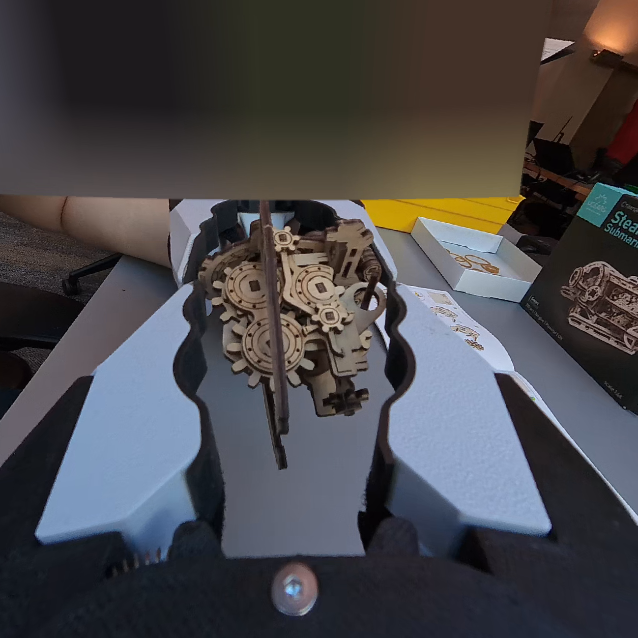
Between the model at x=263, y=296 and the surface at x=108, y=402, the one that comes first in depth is the surface at x=108, y=402.
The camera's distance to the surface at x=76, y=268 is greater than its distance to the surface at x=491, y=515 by 146.7 centimetres.
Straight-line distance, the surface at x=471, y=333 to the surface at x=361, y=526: 27.1 centimetres.
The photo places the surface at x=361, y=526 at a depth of 22.4 centimetres.
